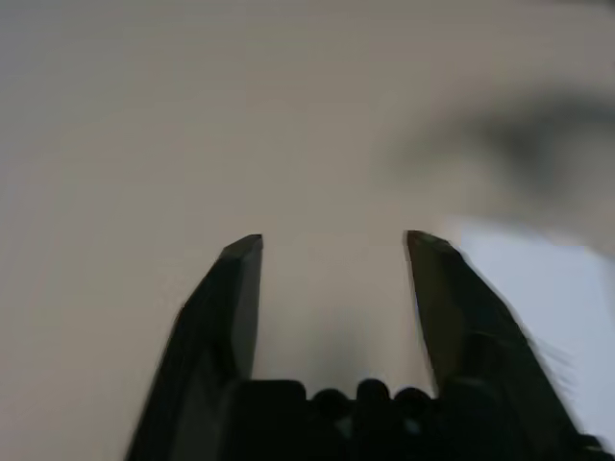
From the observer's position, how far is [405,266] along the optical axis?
24.1cm

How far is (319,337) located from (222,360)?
13.7cm

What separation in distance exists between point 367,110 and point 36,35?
426 mm

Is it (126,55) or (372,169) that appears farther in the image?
(126,55)

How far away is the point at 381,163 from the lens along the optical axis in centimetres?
30.6

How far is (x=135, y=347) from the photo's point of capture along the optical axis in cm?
20.6

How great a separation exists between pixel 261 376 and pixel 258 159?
6.90 inches

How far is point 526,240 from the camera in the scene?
0.255 meters

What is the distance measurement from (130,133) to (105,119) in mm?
37

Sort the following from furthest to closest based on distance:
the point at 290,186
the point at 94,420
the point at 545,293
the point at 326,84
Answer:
the point at 326,84 > the point at 290,186 > the point at 545,293 > the point at 94,420

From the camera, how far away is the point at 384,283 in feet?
0.760

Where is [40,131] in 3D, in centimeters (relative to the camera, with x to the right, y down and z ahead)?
(-23.8, -9.0, 33.7)

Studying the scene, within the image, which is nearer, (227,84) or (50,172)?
(50,172)

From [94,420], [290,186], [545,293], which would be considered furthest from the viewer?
[290,186]

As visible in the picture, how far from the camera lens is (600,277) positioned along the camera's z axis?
235 millimetres

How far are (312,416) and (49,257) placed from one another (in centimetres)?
25.2

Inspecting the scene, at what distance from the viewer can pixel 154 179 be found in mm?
294

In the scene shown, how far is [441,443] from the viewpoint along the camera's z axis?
0.183 feet

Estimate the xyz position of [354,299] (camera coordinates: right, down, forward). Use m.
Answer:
(0.028, 0.040, 0.225)

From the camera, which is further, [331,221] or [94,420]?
[331,221]

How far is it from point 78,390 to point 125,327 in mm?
37

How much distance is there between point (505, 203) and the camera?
27.7 cm

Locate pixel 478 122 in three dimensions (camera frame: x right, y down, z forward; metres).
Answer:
(0.155, -0.099, 0.343)
